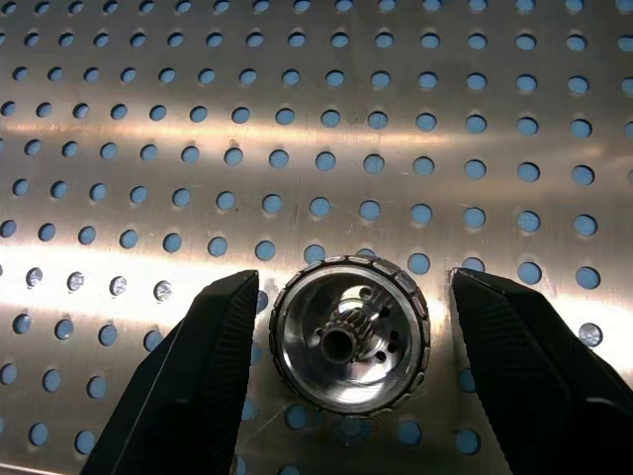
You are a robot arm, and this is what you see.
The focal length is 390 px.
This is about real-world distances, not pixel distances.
The point at <123, 54> lies at a distance from the point at <399, 449> of about 174 mm.
As the crow flies, the point at <539, 164> to the point at <120, 412> is 131 mm.
Measured from the camera, the point at <100, 23> is 165 mm away.
The point at <100, 23> lies at a distance from the point at <419, 24> of about 133 mm.
Looking through the camera, the point at <399, 449> is about 105 mm away.
The point at <123, 54> lies at roughly 158 mm from the camera.
Relative to the camera, the point at <120, 412> sits at a depth of 62 mm.
